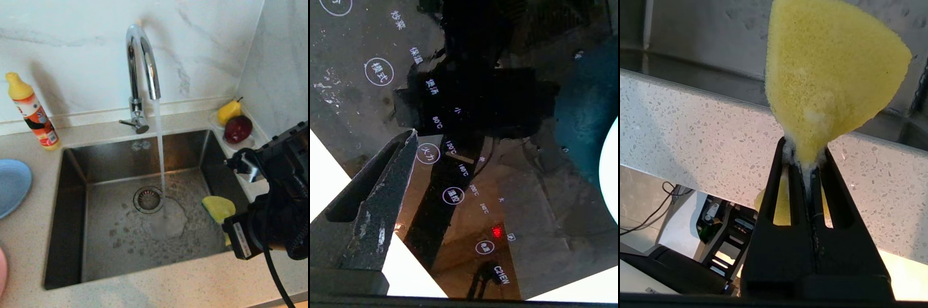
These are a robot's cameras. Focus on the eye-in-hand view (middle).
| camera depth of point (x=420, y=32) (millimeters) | 123 |
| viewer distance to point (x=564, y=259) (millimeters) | 189 |
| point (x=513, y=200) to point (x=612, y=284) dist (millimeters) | 121 |
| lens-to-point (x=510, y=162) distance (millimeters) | 153 |
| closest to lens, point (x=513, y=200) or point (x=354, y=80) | point (x=354, y=80) |
